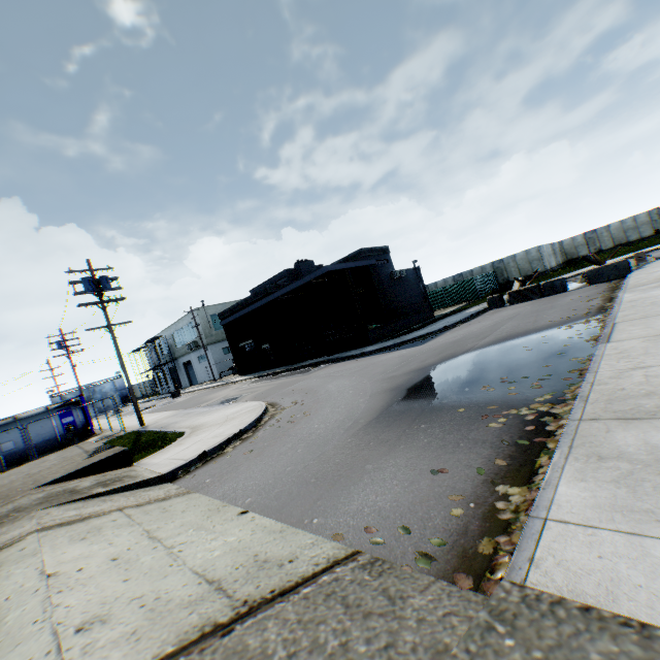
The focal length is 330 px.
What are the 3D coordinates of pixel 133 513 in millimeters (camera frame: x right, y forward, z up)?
(-3218, 5406, -2999)

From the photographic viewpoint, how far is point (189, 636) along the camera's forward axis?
2285 millimetres

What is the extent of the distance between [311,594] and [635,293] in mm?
13233

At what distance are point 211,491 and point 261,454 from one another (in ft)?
4.68

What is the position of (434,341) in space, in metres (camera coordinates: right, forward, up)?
(5.04, 15.88, -0.57)

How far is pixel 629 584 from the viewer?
1.99 metres

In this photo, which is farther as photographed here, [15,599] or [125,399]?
[125,399]

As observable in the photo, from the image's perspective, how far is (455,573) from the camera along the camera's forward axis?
2.69 metres

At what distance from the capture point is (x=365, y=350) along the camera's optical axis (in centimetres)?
2048

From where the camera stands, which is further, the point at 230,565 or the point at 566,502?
the point at 230,565

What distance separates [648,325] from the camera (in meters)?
6.91

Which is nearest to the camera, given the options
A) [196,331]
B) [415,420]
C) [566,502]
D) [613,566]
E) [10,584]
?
[613,566]

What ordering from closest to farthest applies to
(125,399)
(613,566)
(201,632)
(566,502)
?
(613,566) < (201,632) < (566,502) < (125,399)

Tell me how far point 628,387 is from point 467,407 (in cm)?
235

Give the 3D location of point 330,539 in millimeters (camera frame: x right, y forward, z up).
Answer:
(6, 3654, -2324)

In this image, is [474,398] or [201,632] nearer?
[201,632]

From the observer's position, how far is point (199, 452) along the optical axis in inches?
339

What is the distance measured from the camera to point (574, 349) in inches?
299

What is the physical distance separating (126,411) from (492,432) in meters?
49.1

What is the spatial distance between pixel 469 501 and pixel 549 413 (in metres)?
2.34

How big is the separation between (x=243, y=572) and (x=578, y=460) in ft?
11.3

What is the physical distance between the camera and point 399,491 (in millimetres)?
4156

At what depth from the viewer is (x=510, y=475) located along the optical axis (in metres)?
3.74
